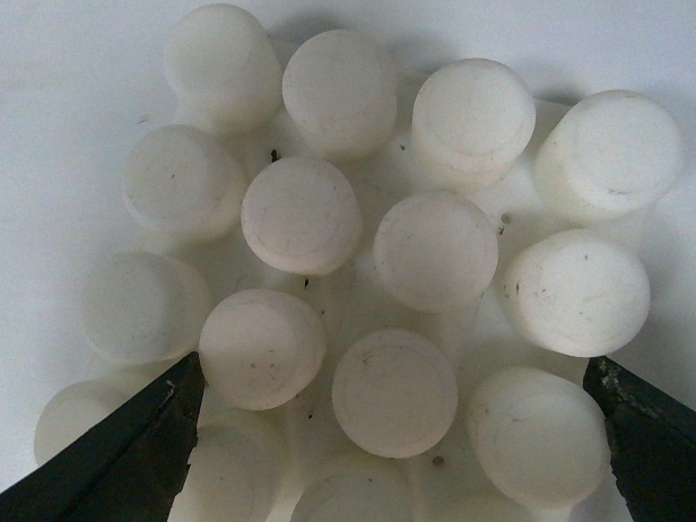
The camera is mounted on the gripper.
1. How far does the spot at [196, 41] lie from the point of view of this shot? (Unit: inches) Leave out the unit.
4.0
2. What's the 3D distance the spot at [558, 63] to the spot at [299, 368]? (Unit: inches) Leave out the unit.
3.8
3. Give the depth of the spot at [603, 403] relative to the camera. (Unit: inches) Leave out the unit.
3.6
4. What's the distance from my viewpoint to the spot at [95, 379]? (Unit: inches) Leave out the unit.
4.1
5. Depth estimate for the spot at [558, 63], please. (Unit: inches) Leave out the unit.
4.4
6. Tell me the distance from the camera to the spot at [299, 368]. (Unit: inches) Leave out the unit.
3.6
